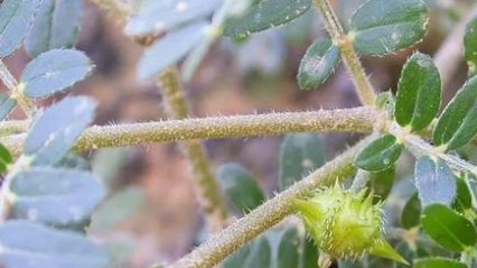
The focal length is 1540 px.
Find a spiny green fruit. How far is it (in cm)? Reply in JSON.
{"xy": [345, 224], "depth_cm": 13.3}
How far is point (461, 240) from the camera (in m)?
0.135
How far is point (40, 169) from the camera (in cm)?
12.1
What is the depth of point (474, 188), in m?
0.132
